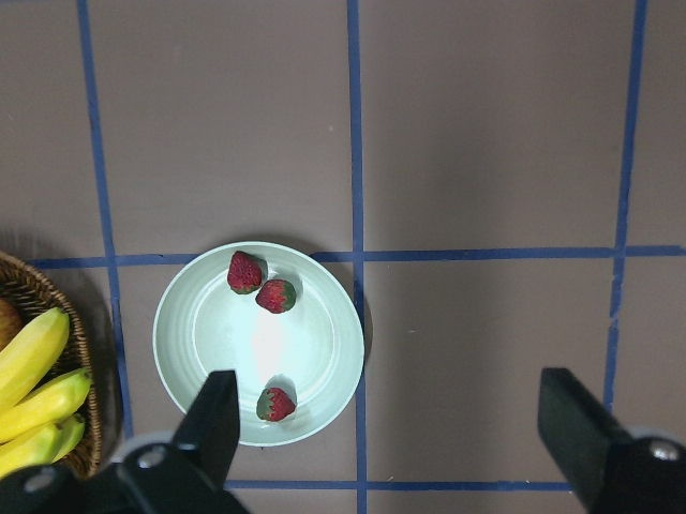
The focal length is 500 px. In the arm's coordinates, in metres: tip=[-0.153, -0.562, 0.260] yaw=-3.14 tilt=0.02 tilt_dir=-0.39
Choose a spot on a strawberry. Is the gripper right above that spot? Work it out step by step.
Strawberry: at (243, 278)
Going straight down, the gripper lands at: (378, 230)
Offset right in the picture ~ -0.121 m
Offset up in the picture ~ -0.038 m
Picture right, in the arm's axes = (cos(yaw), sin(yaw)) = (cos(-3.14), sin(-3.14)) = (-1.000, -0.002)
Picture up, in the arm's axes = (-sin(yaw), cos(yaw)) = (0.002, -1.000)
Move = offset right * picture right + offset up * picture up = -0.121 * (-1.000, -0.002) + (-0.038) * (0.002, -1.000) = (0.121, 0.038) m
Target = tip + move = (-0.153, -0.562) + (0.121, 0.038) = (-0.032, -0.524) m
Length of the move = sqrt(0.121**2 + 0.038**2) = 0.127 m
Lined up (within 0.02 m)? 0.127 >= 0.02, so no
